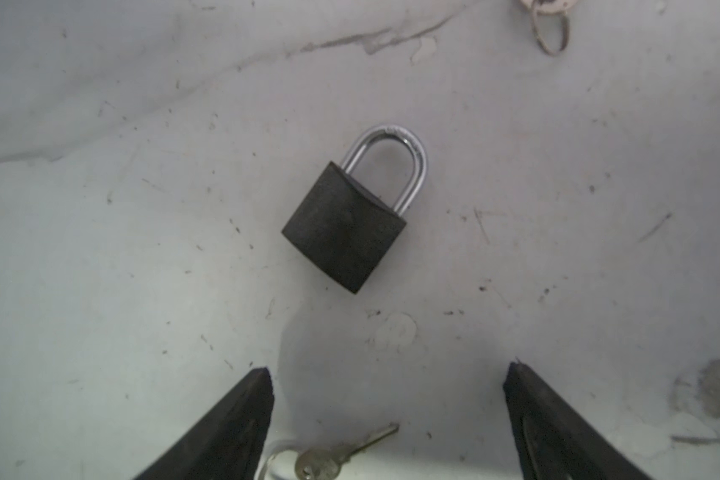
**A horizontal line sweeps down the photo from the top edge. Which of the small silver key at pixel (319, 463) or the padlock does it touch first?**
the padlock

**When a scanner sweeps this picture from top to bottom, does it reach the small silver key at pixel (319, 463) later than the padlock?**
yes

